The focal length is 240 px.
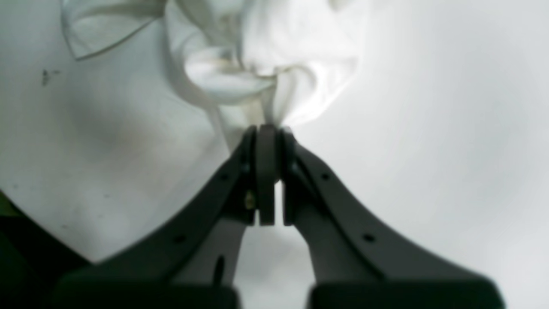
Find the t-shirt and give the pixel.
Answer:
(257, 56)

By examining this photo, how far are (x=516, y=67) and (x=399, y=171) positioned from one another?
0.256 ft

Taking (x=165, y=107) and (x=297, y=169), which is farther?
(x=165, y=107)

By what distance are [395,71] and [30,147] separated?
9.97 inches

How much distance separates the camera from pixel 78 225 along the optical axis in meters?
0.15

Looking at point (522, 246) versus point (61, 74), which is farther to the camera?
point (61, 74)

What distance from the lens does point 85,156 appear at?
16.0 cm

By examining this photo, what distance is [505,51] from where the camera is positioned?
11.8cm

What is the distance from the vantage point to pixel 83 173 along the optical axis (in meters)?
0.16

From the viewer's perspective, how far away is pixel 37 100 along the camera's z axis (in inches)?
6.94

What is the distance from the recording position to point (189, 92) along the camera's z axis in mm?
151

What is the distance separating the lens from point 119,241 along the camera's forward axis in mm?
146

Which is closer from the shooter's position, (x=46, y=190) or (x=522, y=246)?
(x=522, y=246)

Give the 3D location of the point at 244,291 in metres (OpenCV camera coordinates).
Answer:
(-0.017, 0.075, 0.129)

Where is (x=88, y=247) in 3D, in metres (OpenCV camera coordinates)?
(-0.120, 0.060, 0.150)

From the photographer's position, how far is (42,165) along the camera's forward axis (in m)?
0.17

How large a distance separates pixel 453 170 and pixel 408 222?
0.112ft

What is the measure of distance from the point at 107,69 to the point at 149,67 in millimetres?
35
